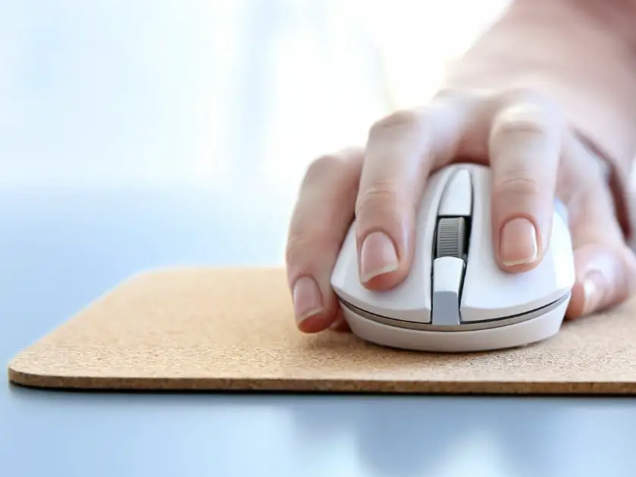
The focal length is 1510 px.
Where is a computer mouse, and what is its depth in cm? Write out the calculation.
Location: (458, 278)
Edge pixels: (336, 295), (573, 262)
Apparent size = sqrt((573 - 336)**2 + (295 - 262)**2) = 239 px
Real size ~ 6.2 cm
Distance from the camera = focal length * real size / apparent size = 1510 * 6.2 / 239 = 39.2 cm
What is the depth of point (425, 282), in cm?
38.9
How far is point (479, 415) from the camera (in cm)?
35.1
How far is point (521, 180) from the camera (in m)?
0.413
